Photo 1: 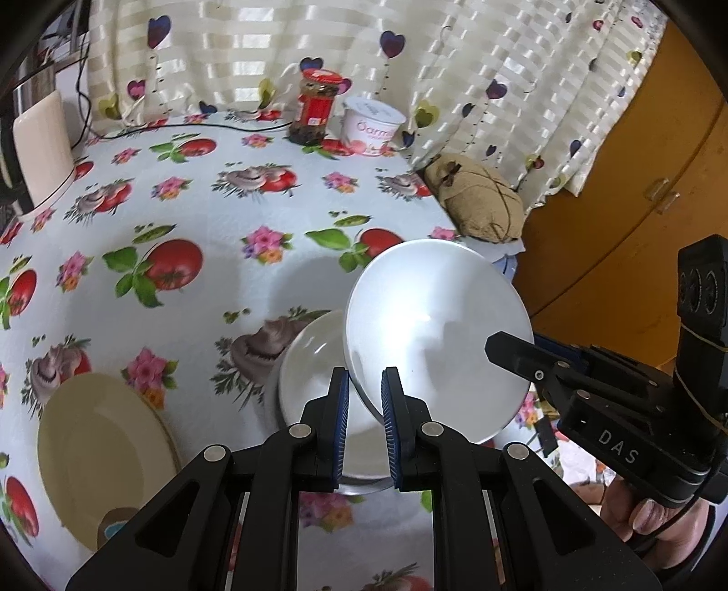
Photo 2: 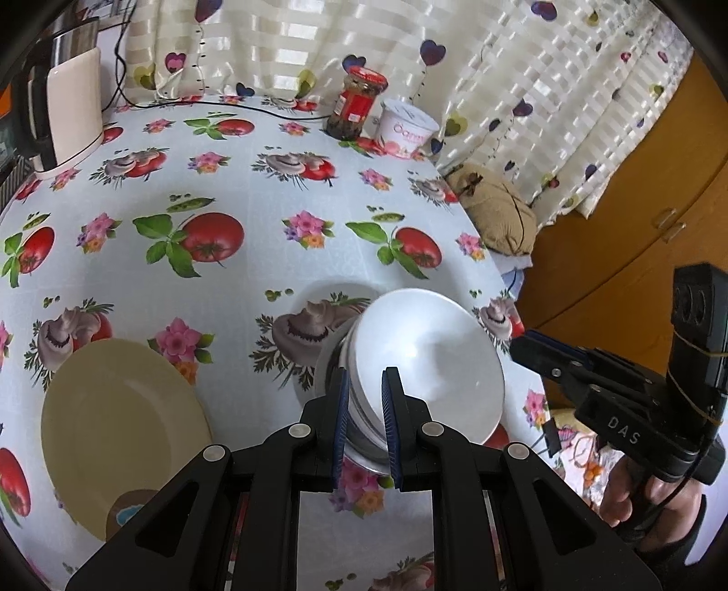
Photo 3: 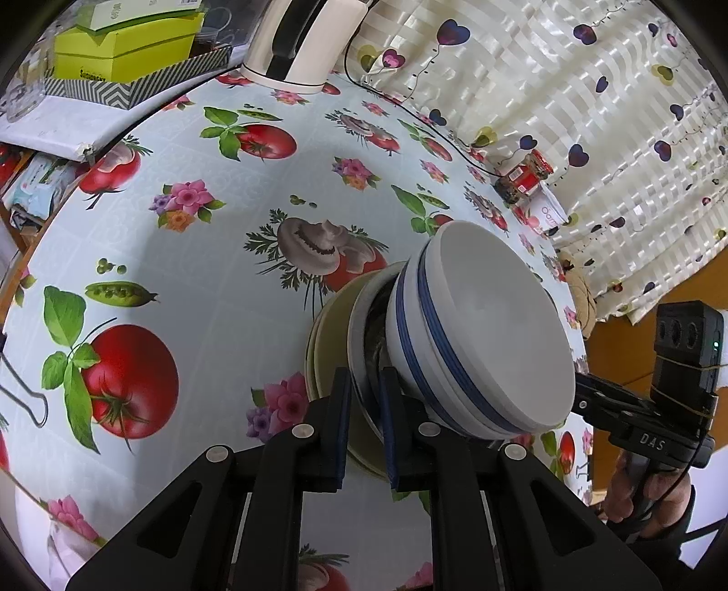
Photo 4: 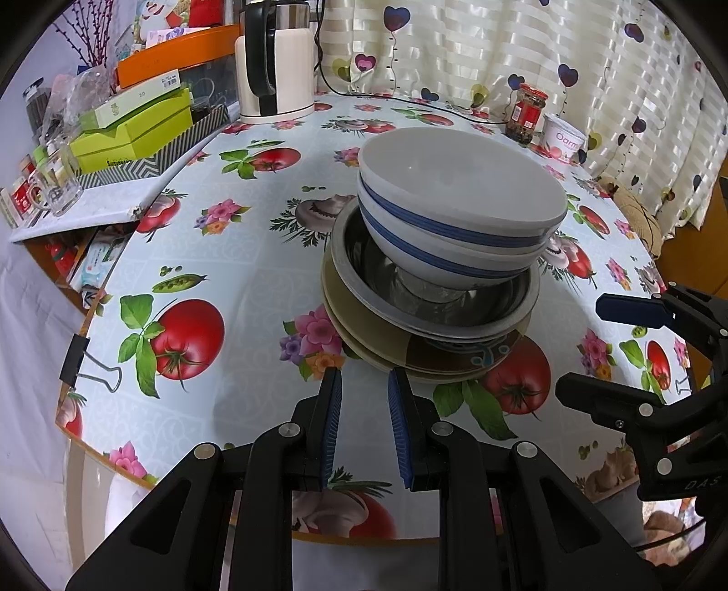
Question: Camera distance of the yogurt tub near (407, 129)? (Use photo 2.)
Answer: 410 mm

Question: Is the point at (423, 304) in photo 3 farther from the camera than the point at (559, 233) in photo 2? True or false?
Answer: false

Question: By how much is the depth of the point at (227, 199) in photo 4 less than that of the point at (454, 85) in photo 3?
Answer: 155 mm

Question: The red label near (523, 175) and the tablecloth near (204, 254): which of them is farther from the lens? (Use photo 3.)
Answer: the red label

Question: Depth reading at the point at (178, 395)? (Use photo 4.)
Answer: 152 mm

